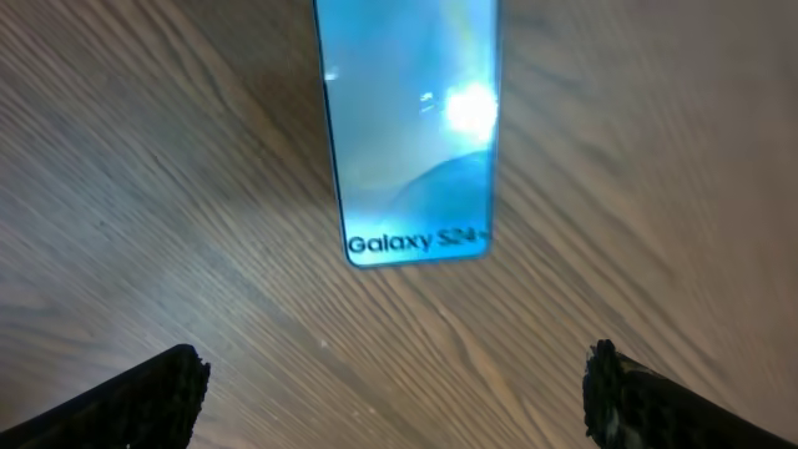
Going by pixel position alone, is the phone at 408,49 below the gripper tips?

No.

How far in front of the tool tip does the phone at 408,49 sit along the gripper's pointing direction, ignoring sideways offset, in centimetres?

It's 11.1cm.

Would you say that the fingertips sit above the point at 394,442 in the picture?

Yes.

